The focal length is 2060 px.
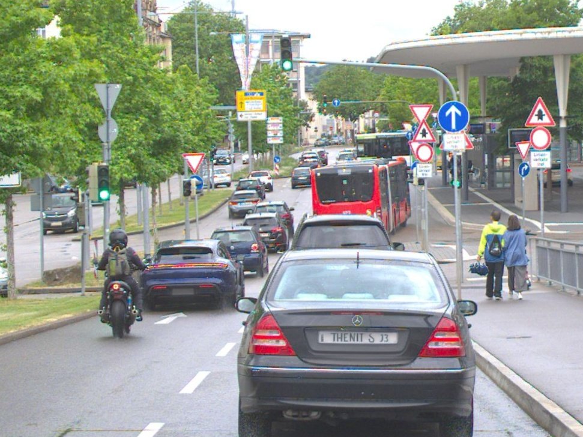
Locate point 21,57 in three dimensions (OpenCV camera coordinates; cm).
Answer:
(-481, -285, 3697)

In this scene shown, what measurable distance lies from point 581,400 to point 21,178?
86.6 feet

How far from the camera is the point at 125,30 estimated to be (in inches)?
2187

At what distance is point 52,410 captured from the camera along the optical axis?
1743 centimetres

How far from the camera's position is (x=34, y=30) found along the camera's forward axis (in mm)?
37220

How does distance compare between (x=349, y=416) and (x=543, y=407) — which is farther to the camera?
(x=543, y=407)

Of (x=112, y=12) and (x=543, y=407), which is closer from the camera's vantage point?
(x=543, y=407)

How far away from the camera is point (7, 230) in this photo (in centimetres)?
4186

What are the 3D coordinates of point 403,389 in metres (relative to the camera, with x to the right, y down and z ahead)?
(0.75, 1.13, 13.62)

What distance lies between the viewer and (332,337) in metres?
13.7

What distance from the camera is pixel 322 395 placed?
13672 millimetres

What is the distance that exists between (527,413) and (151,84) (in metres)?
39.4

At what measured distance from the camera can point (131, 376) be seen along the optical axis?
21.3 m

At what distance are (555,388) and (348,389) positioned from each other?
4.69 metres

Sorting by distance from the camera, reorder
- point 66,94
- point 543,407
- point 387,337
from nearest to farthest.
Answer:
1. point 387,337
2. point 543,407
3. point 66,94

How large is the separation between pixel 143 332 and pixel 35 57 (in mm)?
8067

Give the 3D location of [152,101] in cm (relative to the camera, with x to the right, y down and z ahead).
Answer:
(-378, -314, 5599)

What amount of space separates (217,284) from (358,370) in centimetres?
2612

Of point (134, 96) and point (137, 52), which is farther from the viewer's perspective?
point (137, 52)

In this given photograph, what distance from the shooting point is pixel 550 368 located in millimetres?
20110

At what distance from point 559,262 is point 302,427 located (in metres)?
31.3

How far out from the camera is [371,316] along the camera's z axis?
13662 mm

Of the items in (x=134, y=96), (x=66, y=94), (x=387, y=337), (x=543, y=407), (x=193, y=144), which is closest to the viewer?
(x=387, y=337)
